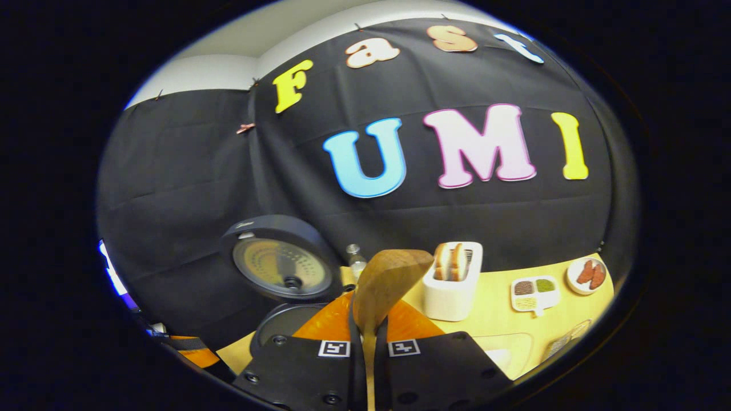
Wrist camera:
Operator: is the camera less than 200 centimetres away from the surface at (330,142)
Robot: yep
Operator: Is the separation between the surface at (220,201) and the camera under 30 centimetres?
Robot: nope
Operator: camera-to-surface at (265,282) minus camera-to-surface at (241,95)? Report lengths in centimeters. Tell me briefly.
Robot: Something like -42.4 centimetres.
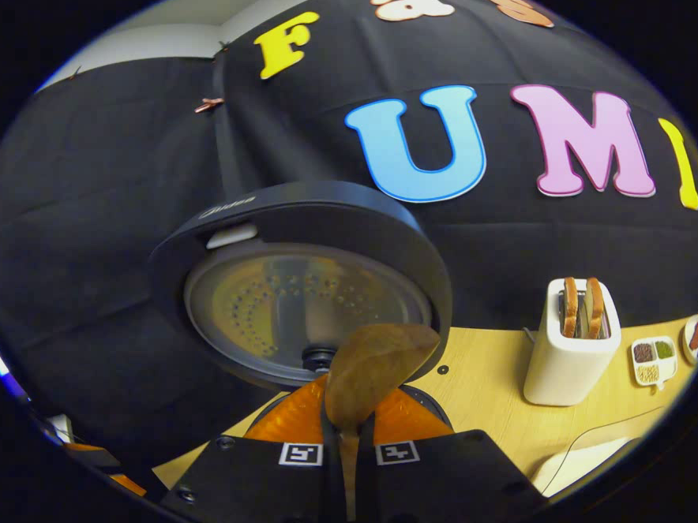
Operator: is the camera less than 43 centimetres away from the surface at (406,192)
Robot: nope
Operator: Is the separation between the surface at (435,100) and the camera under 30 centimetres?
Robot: nope
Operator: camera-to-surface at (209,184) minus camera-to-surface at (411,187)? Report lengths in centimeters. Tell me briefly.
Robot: Something like 29.8 centimetres.
